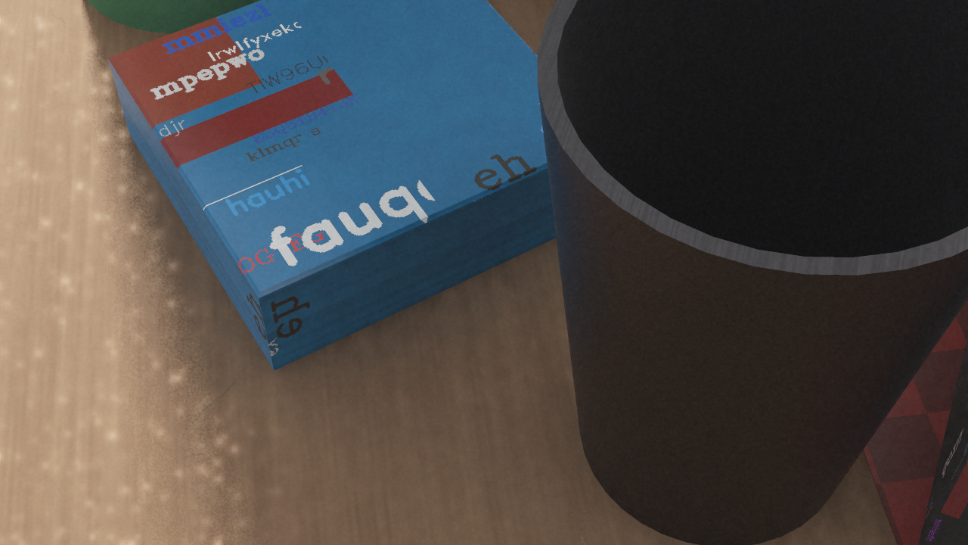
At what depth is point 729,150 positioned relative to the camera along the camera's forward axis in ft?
0.85

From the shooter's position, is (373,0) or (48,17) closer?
(373,0)

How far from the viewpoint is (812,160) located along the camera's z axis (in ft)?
0.84

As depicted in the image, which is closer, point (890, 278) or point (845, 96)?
point (890, 278)

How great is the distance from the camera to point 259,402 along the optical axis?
28.5 cm

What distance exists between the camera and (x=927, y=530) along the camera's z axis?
10.07 inches

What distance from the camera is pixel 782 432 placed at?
22.0 cm

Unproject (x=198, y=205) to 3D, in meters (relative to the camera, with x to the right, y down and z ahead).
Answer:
(-0.059, -0.014, 0.286)

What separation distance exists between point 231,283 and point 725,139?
0.353 feet

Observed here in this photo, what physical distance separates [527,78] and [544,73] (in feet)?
0.34

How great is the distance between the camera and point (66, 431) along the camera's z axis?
280mm

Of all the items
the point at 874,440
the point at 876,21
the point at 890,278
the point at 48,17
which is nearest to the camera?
the point at 890,278

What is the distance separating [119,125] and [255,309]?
0.08 metres

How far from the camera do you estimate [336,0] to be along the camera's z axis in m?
0.32

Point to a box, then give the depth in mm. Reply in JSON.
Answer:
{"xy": [343, 155], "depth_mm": 292}

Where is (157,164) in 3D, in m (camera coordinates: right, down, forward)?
(-0.074, -0.024, 0.312)

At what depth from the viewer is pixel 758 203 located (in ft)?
0.88

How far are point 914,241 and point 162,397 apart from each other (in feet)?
0.50
